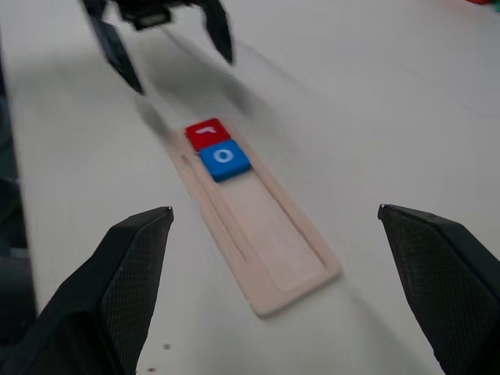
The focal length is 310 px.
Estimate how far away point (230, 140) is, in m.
0.261
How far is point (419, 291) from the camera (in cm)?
8.0
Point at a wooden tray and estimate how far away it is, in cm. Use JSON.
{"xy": [278, 257], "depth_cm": 20.8}
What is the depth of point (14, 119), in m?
0.300
